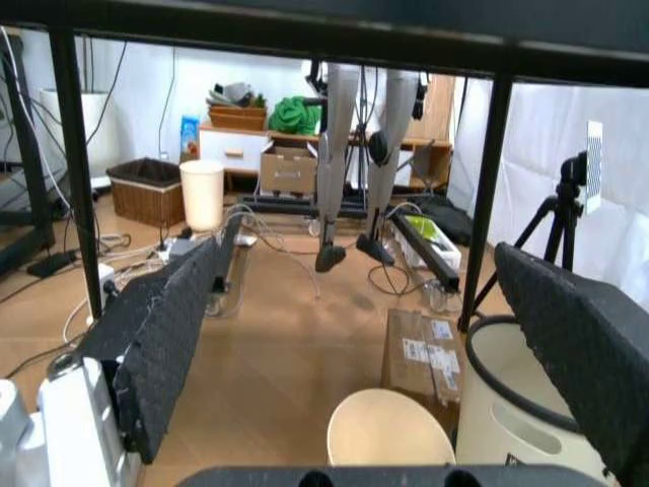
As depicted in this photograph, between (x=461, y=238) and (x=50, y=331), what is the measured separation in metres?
2.04

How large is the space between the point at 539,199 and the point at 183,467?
5.668 ft

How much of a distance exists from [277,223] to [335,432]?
1.54 metres

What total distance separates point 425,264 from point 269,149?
111.4 centimetres

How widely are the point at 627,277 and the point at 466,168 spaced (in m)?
1.17

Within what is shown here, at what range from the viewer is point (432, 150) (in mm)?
2567

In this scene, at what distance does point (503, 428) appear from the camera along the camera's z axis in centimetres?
44.6

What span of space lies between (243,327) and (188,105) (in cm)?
173.5

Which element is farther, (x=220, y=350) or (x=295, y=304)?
(x=295, y=304)

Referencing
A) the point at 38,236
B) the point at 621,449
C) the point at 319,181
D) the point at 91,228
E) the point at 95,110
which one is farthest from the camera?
the point at 95,110

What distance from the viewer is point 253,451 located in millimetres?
862

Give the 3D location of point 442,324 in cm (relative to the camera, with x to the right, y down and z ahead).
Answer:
(36.6, 18.5, 99.1)

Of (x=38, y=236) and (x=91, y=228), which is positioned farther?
(x=38, y=236)

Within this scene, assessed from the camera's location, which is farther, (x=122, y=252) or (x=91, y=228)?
(x=122, y=252)

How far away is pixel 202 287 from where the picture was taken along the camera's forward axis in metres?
0.12

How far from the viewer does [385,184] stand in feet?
4.26

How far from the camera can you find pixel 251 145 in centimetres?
227.1

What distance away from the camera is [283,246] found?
186.7 cm

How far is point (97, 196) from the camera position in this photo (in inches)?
84.13

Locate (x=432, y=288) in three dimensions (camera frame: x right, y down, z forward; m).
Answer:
(0.484, 0.152, 1.436)

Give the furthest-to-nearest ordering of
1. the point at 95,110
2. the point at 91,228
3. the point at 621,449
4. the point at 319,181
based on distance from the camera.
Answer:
the point at 95,110
the point at 319,181
the point at 91,228
the point at 621,449

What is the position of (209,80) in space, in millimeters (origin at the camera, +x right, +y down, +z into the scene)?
(-838, -903, 2452)

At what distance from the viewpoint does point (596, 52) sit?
19.8cm
